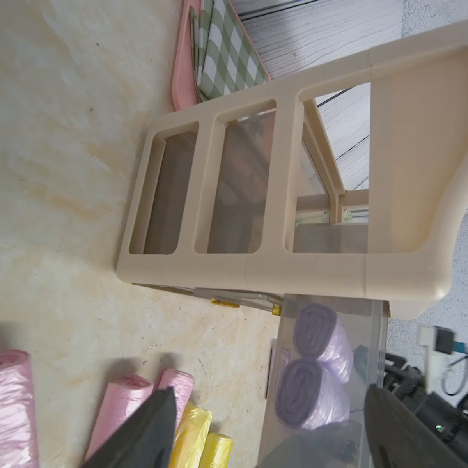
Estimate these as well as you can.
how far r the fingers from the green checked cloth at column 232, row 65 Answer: around 0.425 m
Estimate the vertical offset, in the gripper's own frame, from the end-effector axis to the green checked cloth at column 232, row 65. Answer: 0.137 m up
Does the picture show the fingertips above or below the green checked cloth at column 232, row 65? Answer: below
